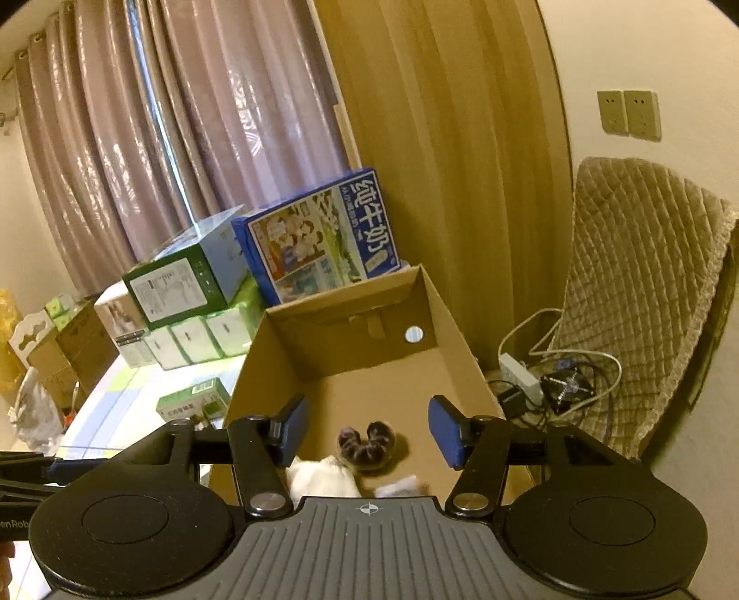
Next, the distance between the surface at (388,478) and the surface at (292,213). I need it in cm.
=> About 44.6cm apart.
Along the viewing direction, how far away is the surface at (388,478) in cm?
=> It's 33.6cm away.
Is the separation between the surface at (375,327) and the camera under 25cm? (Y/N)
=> N
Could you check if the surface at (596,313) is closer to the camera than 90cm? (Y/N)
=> Y
